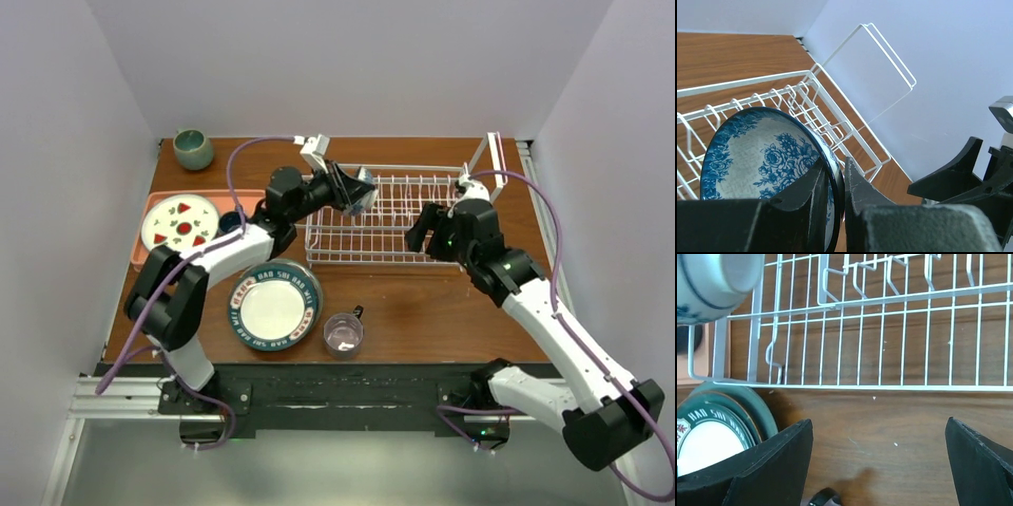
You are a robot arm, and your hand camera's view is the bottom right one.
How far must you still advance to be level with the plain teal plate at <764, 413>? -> Around 14.6 cm
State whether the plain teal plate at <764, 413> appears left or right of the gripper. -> Left
